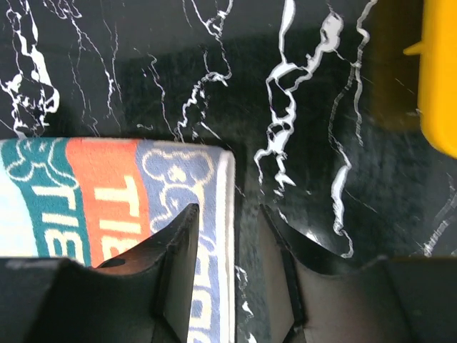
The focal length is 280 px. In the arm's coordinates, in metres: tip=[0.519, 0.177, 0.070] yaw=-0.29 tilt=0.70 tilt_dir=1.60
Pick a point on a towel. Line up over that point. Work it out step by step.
Towel: at (81, 199)
Where the gripper would land: (249, 185)
Gap right in the picture ≈ -0.141 m
Gap up in the picture ≈ -0.018 m
Picture right, in the arm's axes = (cos(yaw), sin(yaw)) = (cos(-0.29), sin(-0.29)) = (0.958, -0.286)
Picture up, in the arm's axes = (-sin(yaw), cos(yaw)) = (0.286, 0.958)
Move = gap right * picture right + gap up * picture up = -0.141 * (0.958, -0.286) + (-0.018) * (0.286, 0.958) = (-0.140, 0.023) m
Target = tip + move = (0.519, 0.177) + (-0.140, 0.023) = (0.379, 0.200) m
Length of the move = sqrt((-0.140)^2 + 0.023^2) = 0.142 m
Lined up to begin with (within 0.02 m)? 0.142 >= 0.02, so no
